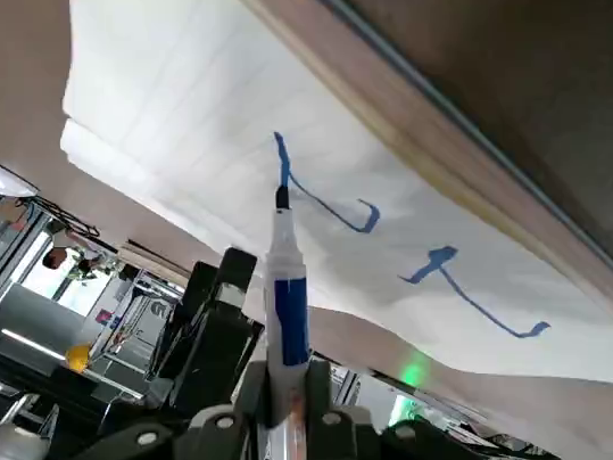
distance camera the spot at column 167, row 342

32.9 cm

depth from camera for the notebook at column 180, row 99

12.1 cm

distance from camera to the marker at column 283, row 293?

13.9 cm

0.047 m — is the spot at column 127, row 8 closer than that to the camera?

No

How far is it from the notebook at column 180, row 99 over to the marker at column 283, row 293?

6.4 cm

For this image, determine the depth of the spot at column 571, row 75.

6.5 cm

